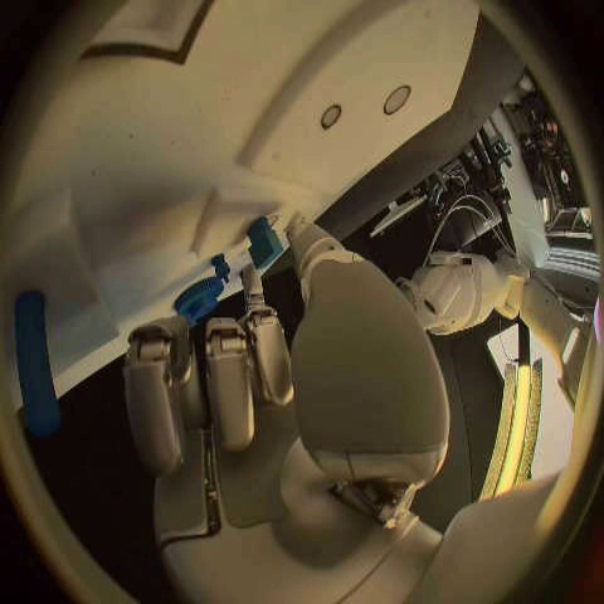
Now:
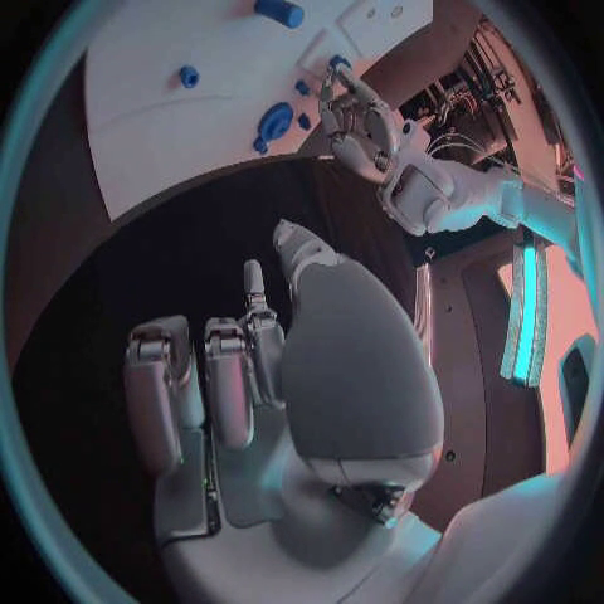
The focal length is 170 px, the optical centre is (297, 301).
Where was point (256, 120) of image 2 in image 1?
[166, 307]
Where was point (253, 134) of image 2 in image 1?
[172, 312]
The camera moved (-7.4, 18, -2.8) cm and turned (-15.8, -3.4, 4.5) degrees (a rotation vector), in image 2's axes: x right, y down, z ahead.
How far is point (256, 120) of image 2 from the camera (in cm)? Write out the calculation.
Same point in image 1: (166, 307)
Lens distortion: too large to triangulate
Estimated depth ≈ 18.4 cm
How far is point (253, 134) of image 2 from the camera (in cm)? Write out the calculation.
Same point in image 1: (172, 312)
Lens distortion: too large to triangulate
Estimated depth ≈ 20.8 cm
